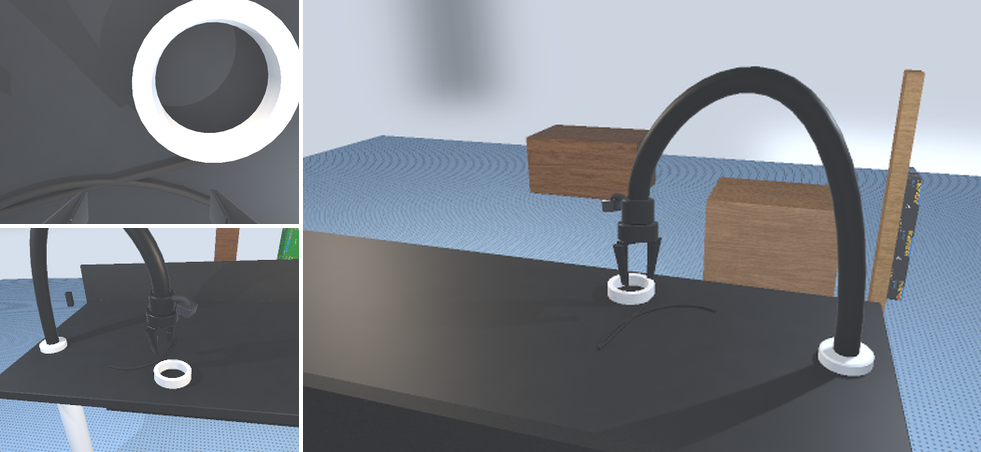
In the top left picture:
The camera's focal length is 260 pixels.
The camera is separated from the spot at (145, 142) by 20 centimeters.
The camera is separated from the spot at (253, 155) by 19 centimeters.
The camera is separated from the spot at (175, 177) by 20 centimeters.
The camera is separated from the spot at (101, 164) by 21 centimeters.
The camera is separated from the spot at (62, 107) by 20 centimeters.
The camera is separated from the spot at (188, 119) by 19 centimeters.
